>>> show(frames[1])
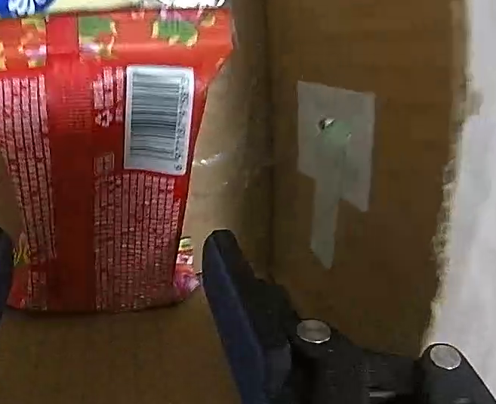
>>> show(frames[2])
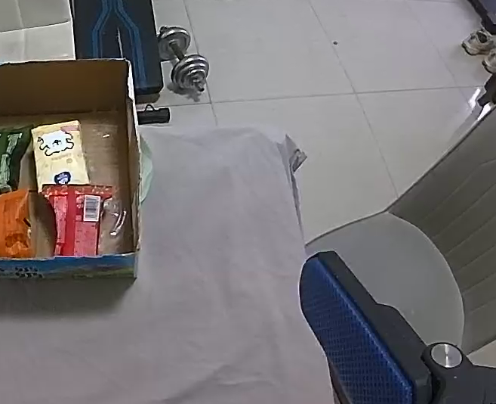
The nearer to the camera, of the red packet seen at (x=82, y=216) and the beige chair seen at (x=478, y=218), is the red packet.
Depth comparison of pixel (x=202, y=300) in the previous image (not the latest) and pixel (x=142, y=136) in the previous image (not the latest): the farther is pixel (x=202, y=300) in the previous image (not the latest).
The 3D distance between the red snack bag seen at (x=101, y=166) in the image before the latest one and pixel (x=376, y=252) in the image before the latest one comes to 76 mm.
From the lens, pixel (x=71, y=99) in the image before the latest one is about 109 mm away.
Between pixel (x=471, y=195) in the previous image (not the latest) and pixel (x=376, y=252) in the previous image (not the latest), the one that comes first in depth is pixel (x=376, y=252) in the previous image (not the latest).
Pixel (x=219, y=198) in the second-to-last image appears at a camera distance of 182 mm.
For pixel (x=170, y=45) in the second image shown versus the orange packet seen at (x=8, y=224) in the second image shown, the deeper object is pixel (x=170, y=45) in the second image shown.
